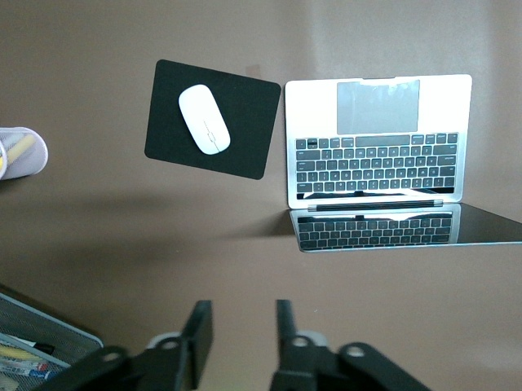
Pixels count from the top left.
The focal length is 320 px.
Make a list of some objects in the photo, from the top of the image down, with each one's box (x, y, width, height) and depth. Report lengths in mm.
1. black mouse pad: [144, 59, 137, 120], 520 mm
2. silver laptop: [285, 75, 207, 176], 536 mm
3. white computer mouse: [179, 84, 52, 71], 503 mm
4. white pen holder: [0, 127, 48, 53], 494 mm
5. pen: [1, 132, 24, 19], 480 mm
6. pen: [0, 134, 36, 34], 497 mm
7. black mesh desk organizer: [0, 292, 103, 99], 559 mm
8. pen: [9, 335, 46, 20], 559 mm
9. pen: [0, 356, 48, 15], 551 mm

